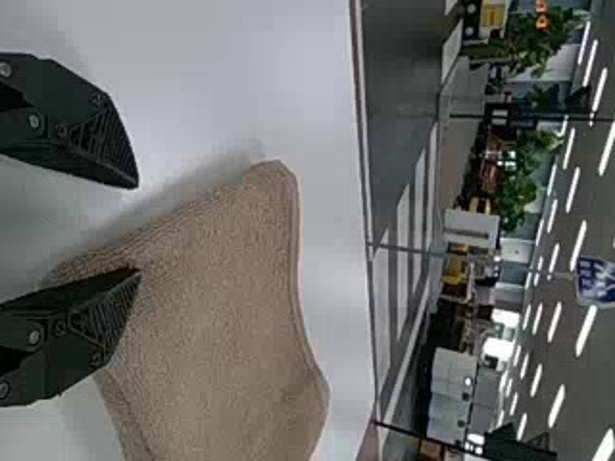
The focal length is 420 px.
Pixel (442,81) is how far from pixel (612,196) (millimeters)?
The distance is about 3430 mm.

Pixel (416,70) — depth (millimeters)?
I'd estimate 4673 mm.

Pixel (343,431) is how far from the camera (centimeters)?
66.0 cm from the camera.

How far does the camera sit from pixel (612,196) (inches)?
It's roughly 278.9 in from the lens.

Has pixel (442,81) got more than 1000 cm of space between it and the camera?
no

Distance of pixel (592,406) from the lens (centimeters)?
Maybe 611.8 cm.

